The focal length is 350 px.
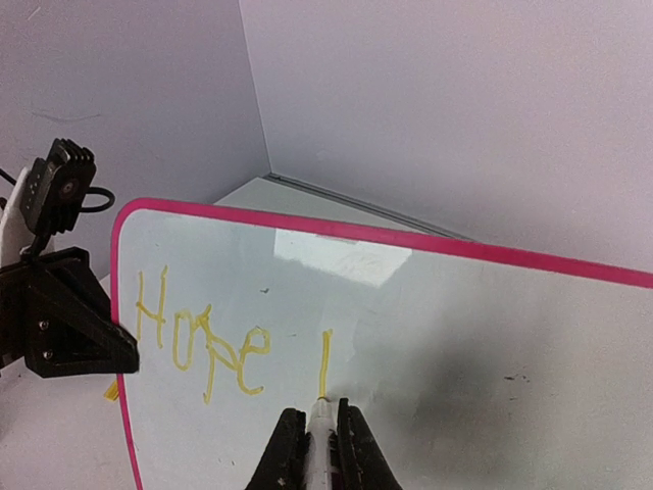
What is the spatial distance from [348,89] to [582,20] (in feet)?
1.22

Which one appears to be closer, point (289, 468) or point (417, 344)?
point (289, 468)

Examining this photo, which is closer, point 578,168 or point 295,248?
point 295,248

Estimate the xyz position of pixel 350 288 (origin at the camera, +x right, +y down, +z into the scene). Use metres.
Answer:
(0.011, 0.015, 0.124)

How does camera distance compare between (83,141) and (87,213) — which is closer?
(83,141)

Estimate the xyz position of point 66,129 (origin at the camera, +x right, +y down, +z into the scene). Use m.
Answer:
(-0.395, -0.182, 0.434)

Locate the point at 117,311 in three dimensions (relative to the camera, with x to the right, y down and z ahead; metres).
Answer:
(-0.111, 0.037, 0.171)

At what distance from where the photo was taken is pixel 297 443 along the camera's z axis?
77mm

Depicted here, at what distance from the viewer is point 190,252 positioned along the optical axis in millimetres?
148

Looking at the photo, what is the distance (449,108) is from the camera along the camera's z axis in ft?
1.46

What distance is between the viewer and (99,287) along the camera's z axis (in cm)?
18.9

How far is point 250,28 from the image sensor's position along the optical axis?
59.5cm

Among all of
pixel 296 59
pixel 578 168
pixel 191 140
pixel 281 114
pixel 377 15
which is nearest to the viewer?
pixel 578 168

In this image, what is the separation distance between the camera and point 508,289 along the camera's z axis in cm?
10.5

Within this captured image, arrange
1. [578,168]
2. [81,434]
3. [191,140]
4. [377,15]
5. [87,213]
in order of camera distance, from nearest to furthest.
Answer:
[81,434]
[578,168]
[377,15]
[87,213]
[191,140]

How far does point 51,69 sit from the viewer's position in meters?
0.38

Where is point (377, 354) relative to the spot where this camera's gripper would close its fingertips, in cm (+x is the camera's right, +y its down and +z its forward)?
(1.9, -1.2, 2.8)

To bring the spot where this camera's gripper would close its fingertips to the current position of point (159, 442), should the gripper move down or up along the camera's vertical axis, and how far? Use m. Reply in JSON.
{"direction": "down", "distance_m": 0.066}

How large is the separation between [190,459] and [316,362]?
10.9 cm

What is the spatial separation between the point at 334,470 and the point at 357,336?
0.196 feet

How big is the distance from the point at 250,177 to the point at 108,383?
0.53 m

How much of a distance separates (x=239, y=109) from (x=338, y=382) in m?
0.67

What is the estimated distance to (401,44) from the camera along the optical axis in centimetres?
43.3

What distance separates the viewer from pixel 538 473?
0.10 metres

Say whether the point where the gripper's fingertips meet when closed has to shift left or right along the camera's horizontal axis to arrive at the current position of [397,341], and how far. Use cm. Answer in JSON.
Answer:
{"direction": "right", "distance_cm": 2.6}

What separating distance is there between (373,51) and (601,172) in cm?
36.2

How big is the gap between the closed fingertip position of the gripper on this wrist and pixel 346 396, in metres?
0.04
